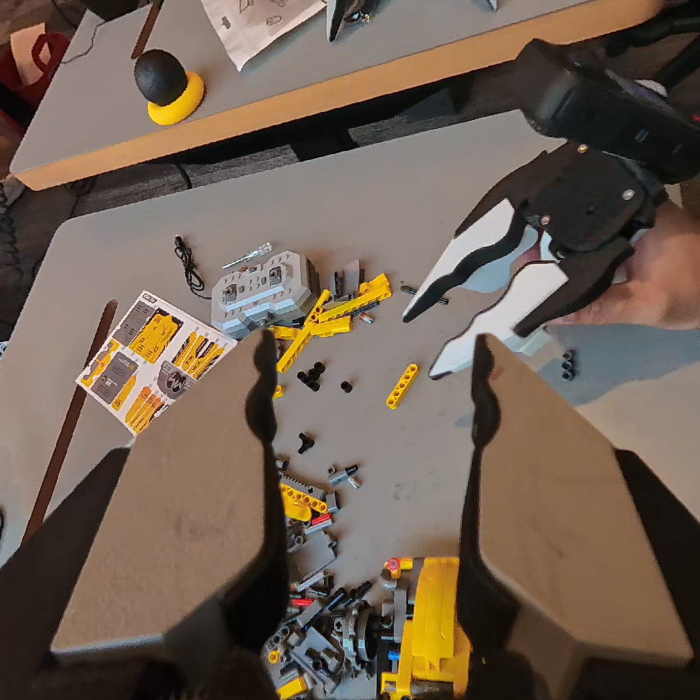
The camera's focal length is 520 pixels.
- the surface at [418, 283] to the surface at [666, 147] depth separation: 20.9cm
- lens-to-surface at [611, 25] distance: 42.9cm
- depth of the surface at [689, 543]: 7.0cm
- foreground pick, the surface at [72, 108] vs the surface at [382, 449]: The surface at [382, 449]
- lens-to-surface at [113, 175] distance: 216.6cm
